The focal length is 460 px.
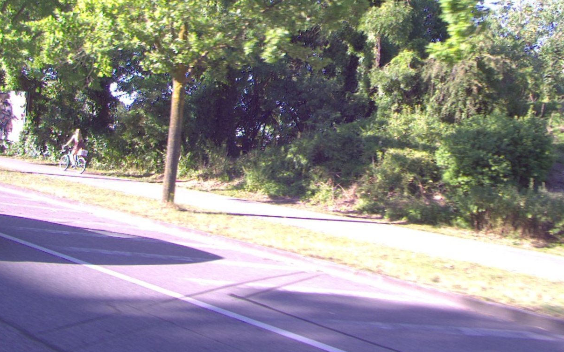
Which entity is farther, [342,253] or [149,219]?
[149,219]

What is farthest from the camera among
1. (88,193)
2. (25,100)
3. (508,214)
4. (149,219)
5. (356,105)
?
(25,100)

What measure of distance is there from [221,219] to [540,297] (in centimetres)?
680

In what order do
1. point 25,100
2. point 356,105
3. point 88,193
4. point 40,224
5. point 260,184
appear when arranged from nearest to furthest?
point 40,224 < point 88,193 < point 260,184 < point 356,105 < point 25,100

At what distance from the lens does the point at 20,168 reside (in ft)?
62.9

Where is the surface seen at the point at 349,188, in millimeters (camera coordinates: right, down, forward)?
(2427, 419, 16514)

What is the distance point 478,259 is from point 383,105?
11.7m

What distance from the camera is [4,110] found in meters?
28.3

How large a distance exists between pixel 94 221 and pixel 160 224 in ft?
4.70

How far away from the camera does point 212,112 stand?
21.5 m

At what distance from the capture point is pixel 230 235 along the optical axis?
8.89m

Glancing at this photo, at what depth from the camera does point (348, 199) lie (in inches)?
623

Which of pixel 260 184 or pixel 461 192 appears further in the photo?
pixel 260 184

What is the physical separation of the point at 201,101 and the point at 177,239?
13.3 metres

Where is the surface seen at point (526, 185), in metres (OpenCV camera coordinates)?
(8.10, 0.30, 15.08)

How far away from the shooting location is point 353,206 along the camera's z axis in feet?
50.1

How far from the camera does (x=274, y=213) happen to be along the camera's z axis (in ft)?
42.8

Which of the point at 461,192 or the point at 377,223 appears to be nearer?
the point at 377,223

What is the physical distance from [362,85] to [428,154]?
6239 millimetres

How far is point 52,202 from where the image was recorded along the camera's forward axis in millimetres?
11477

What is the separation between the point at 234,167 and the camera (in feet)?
63.1

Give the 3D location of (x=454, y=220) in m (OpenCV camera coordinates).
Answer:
(4.96, 1.23, 13.17)

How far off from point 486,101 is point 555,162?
12.3 feet
